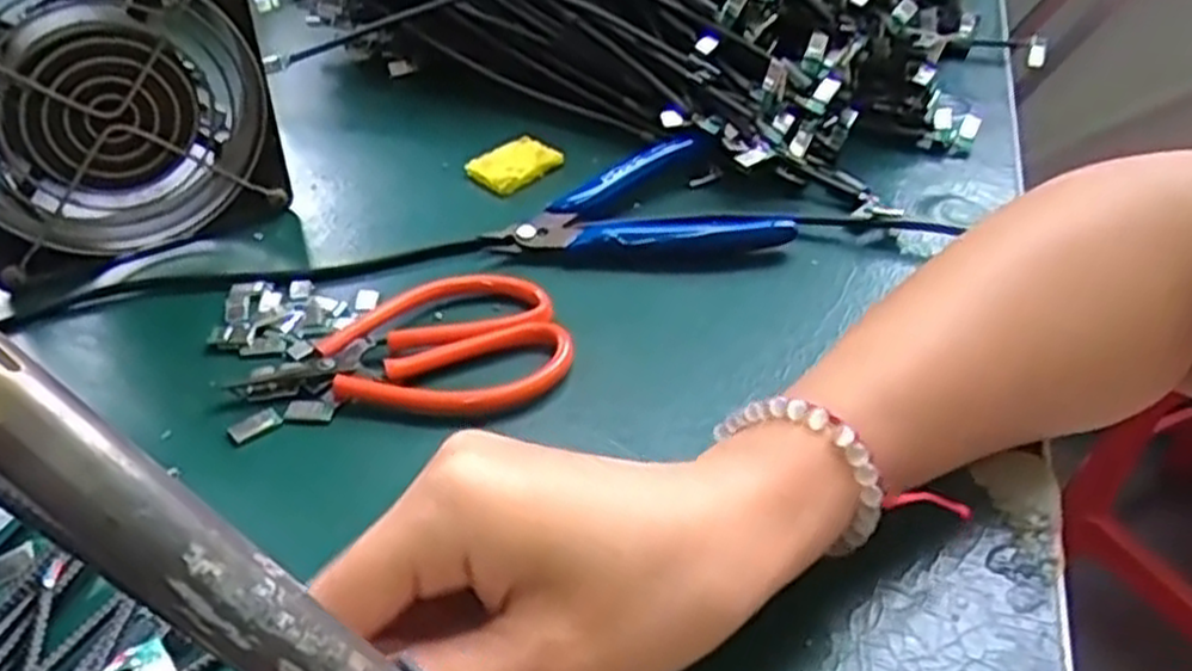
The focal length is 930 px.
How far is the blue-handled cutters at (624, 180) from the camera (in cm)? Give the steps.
Edges: (482, 237), (795, 235)
True size ≈ 13.3 cm
Size in pixels = √((795 − 482)² + (237 − 235)²) = 313 px
Depth = focal length × true size / size in pixels = 930 × 13.3 / 313 = 39.5 cm
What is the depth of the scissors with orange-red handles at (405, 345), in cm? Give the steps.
Edges: (227, 385), (558, 385)
True size ≈ 11.7 cm
Size in pixels = 558 − 227 = 331 px
Depth = focal length × true size / size in pixels = 930 × 11.7 / 331 = 32.9 cm
